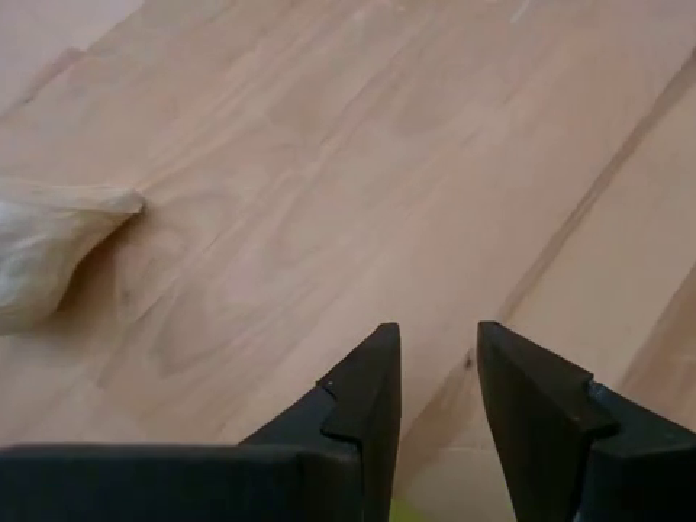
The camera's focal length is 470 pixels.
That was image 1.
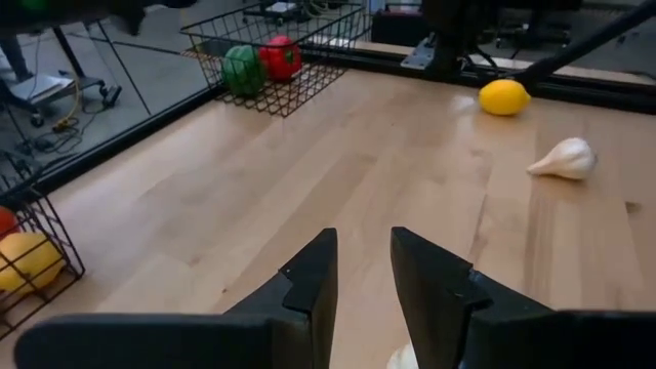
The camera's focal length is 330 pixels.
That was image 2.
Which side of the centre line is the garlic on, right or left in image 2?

right

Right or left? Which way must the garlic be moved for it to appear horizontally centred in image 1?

right

